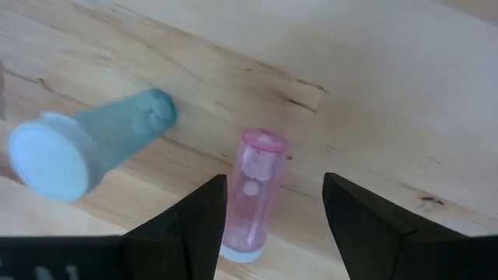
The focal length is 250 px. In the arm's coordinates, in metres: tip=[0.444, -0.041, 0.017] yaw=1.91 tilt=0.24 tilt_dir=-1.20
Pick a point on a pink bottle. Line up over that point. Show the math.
Pink bottle: pixel (255, 190)
Going straight down, the gripper lands at: (280, 174)
Offset right in the picture ~ -0.011 m
Offset up in the picture ~ -0.007 m
Picture right, in the arm's axes = (cos(yaw), sin(yaw)) = (cos(1.91), sin(1.91)) = (-0.333, 0.943)
Picture up, in the arm's axes = (-sin(yaw), cos(yaw)) = (-0.943, -0.333)
Move = offset right * picture right + offset up * picture up = -0.011 * (-0.333, 0.943) + (-0.007) * (-0.943, -0.333) = (0.010, -0.008) m
Goal = tip + move = (0.444, -0.041) + (0.010, -0.008) = (0.454, -0.049) m
Length of the move = sqrt(0.010**2 + (-0.008)**2) = 0.013 m
Lined up already (within 0.02 m)? 0.013 < 0.02, so yes
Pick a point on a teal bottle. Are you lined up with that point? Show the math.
Teal bottle: pixel (85, 148)
Going straight down, the gripper lands at: (280, 174)
Offset right in the picture ~ -0.046 m
Offset up in the picture ~ 0.031 m
Picture right, in the arm's axes = (cos(yaw), sin(yaw)) = (cos(1.91), sin(1.91)) = (-0.333, 0.943)
Picture up, in the arm's axes = (-sin(yaw), cos(yaw)) = (-0.943, -0.333)
Move = offset right * picture right + offset up * picture up = -0.046 * (-0.333, 0.943) + 0.031 * (-0.943, -0.333) = (-0.014, -0.054) m
Goal = tip + move = (0.444, -0.041) + (-0.014, -0.054) = (0.430, -0.095) m
Length of the move = sqrt((-0.014)**2 + (-0.054)**2) = 0.056 m
Lined up (within 0.02 m)? 0.056 >= 0.02, so no
